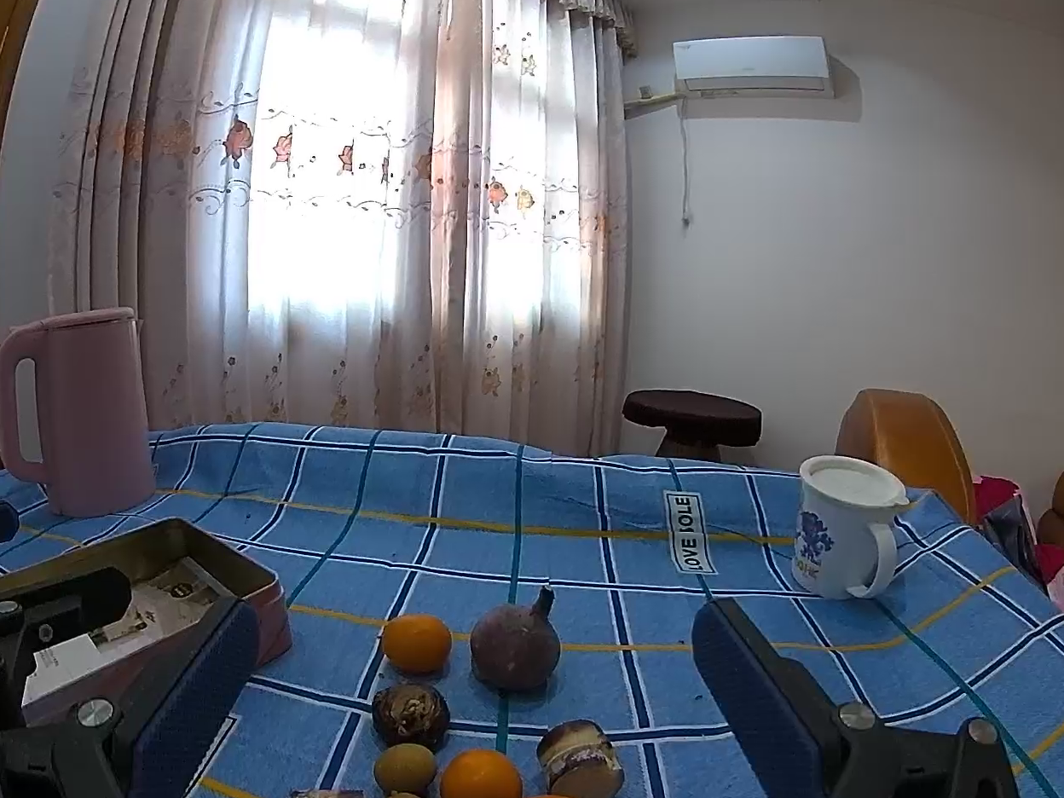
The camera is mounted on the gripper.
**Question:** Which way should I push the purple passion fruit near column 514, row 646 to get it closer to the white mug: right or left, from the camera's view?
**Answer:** right

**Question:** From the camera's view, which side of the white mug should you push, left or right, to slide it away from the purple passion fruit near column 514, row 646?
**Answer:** left

